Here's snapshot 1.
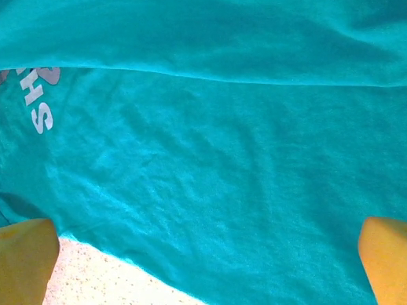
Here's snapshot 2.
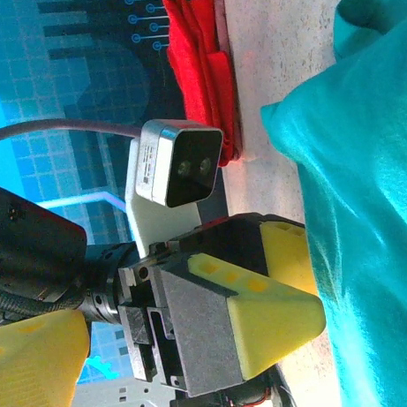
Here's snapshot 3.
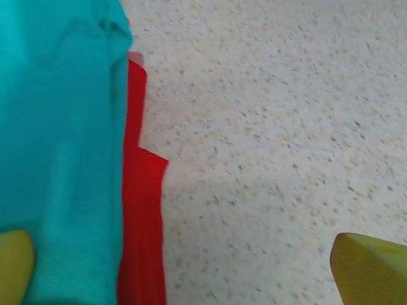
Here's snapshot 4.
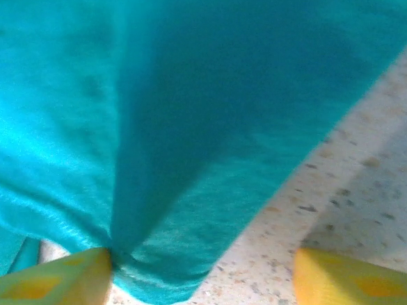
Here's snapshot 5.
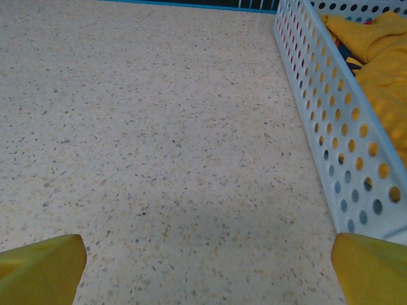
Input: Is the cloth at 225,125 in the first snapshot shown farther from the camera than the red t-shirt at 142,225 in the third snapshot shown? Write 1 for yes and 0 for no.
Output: 1
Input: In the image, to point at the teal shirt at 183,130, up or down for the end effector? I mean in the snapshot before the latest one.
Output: up
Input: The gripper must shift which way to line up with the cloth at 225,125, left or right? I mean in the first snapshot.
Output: right
